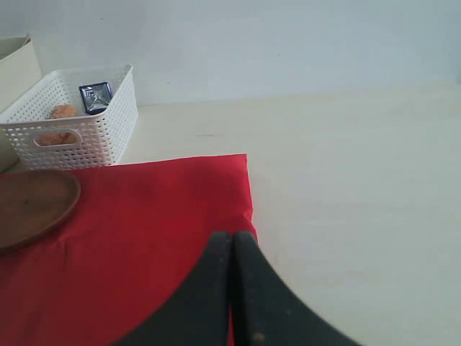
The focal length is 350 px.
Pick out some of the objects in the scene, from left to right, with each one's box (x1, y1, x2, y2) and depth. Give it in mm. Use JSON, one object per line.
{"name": "red cloth", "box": [0, 155, 255, 346], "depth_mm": 375}
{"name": "white plastic basket", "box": [0, 65, 138, 170], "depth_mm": 478}
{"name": "brown plate", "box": [0, 170, 81, 252], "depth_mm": 434}
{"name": "beige box", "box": [0, 36, 41, 172], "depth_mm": 555}
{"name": "brown potato", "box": [62, 133, 77, 144], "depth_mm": 479}

